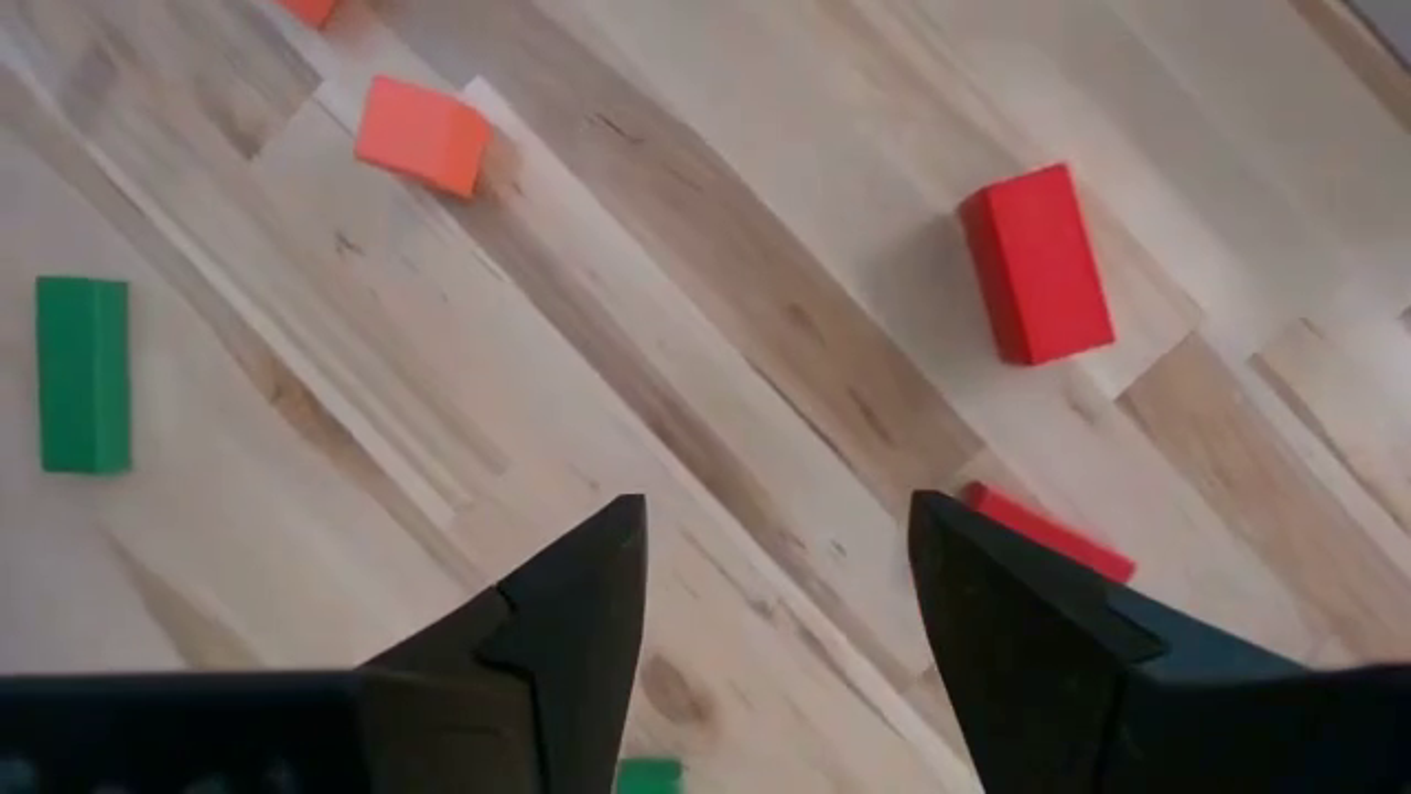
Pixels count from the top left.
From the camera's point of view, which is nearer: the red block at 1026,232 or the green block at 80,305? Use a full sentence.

Out of the red block at 1026,232 and the green block at 80,305, closest to the camera is the red block.

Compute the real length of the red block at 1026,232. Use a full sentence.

The longest measurement of the red block at 1026,232 is around 5.9 cm.

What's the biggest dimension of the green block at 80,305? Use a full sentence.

Along its longest axis, the green block at 80,305 measures 7.4 cm.

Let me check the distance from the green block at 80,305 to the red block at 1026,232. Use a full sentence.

The distance separating the green block at 80,305 and the red block at 1026,232 is roughly 34.6 cm.

